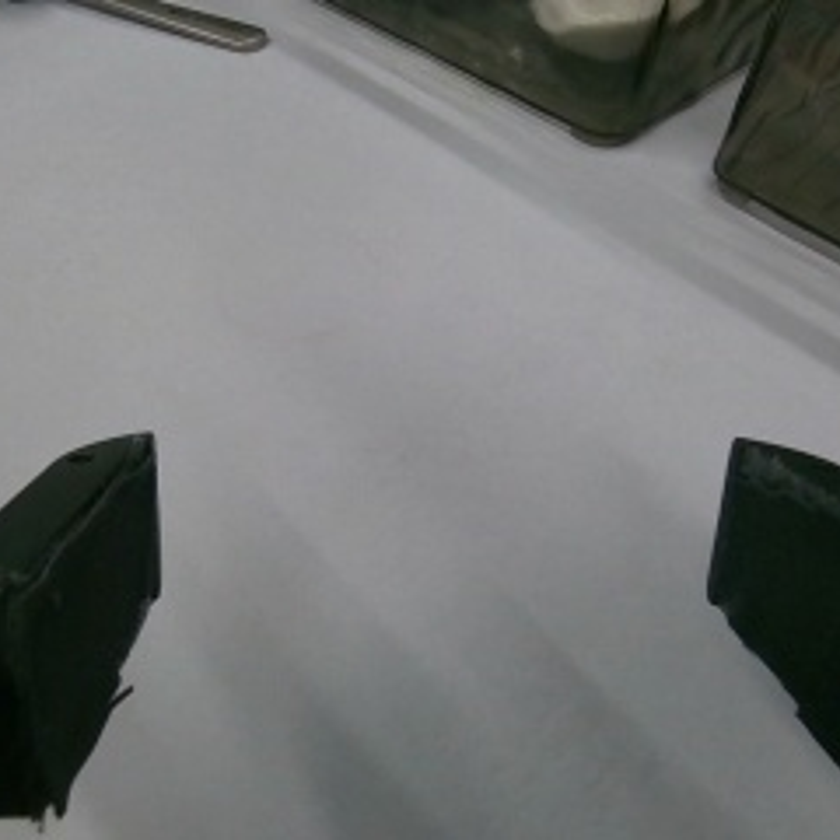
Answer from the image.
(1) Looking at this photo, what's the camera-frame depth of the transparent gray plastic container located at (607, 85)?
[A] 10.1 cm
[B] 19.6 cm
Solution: [B]
